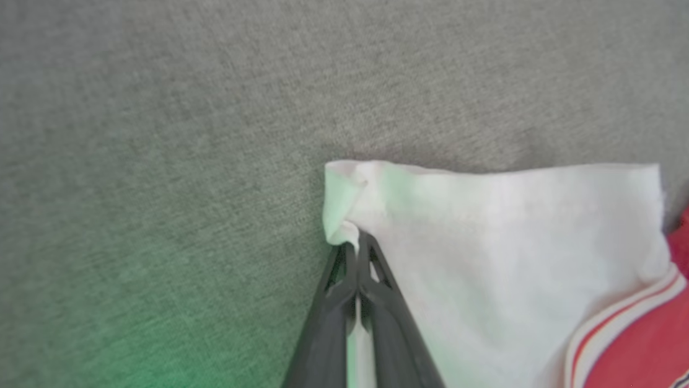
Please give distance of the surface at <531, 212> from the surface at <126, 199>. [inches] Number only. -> 6.2
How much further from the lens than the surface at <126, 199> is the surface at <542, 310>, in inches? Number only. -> 1.4
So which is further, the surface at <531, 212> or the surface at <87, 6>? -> surface at <531, 212>
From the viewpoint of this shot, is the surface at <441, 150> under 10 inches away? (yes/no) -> yes
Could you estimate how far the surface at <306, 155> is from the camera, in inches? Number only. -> 4.5
